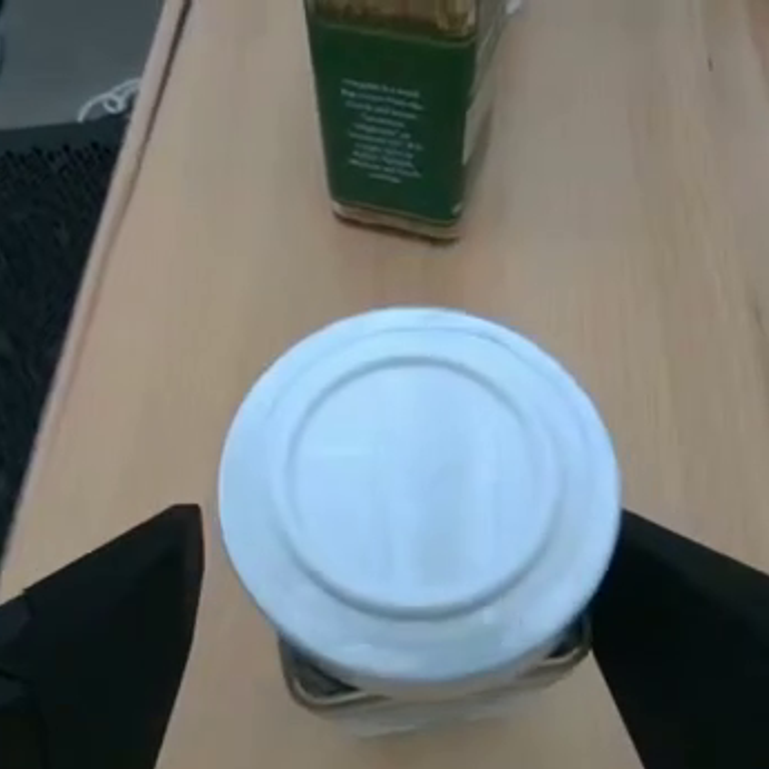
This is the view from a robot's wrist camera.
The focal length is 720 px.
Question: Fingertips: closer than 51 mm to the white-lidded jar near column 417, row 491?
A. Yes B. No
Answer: A

